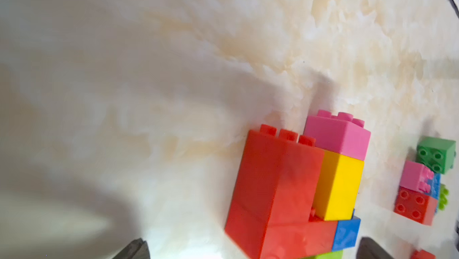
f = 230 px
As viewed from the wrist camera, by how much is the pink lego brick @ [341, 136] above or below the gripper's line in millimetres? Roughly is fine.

Just 16 mm up.

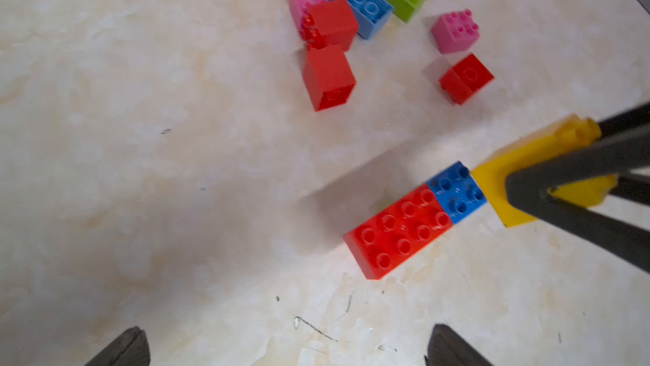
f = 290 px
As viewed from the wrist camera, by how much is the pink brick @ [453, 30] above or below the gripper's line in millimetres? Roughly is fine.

Just 79 mm up.

